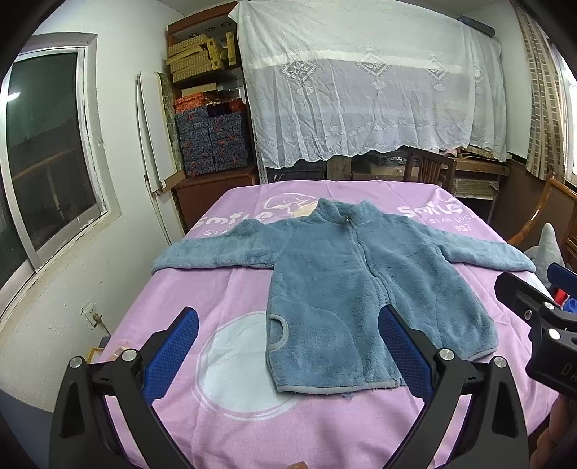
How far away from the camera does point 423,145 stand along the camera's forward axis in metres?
1.144

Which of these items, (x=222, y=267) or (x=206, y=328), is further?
(x=222, y=267)

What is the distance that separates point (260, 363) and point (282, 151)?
1.222 meters

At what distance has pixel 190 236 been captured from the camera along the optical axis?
22.15 inches

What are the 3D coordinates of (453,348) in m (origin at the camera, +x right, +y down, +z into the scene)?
(0.211, 0.132, 0.204)

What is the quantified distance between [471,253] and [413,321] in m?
0.253

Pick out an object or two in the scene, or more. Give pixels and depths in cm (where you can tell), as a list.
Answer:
- window (47, 152)
- pink bedsheet (224, 360): 25.4 cm

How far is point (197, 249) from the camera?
1.577 feet

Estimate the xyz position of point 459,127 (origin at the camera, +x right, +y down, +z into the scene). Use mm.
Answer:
(1148, -797, 1000)

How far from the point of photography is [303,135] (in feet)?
3.885

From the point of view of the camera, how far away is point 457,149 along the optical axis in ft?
3.561

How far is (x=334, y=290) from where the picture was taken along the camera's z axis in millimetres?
339

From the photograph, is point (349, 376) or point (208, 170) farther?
point (208, 170)

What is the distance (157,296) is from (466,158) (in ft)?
5.819

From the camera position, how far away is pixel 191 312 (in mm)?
101

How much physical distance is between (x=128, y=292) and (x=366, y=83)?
1839mm

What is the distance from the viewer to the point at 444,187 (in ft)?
2.984

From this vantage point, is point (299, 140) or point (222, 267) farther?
point (299, 140)
